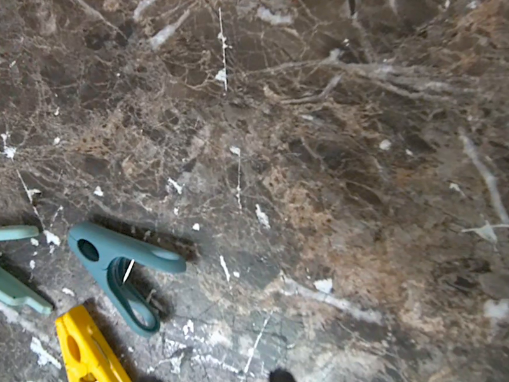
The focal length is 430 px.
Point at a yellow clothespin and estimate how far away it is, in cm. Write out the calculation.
Position in the image: (94, 367)
Endpoints: (69, 380), (122, 367)
Size in the image = sqrt((122 - 69)**2 + (380 - 367)**2) = 55 px
Actual size ~ 2.4 cm
Distance = focal length * actual size / size in the image = 430 * 2.4 / 55 = 18.8 cm
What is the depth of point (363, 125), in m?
0.173
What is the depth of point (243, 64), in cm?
18.8
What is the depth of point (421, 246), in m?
0.165
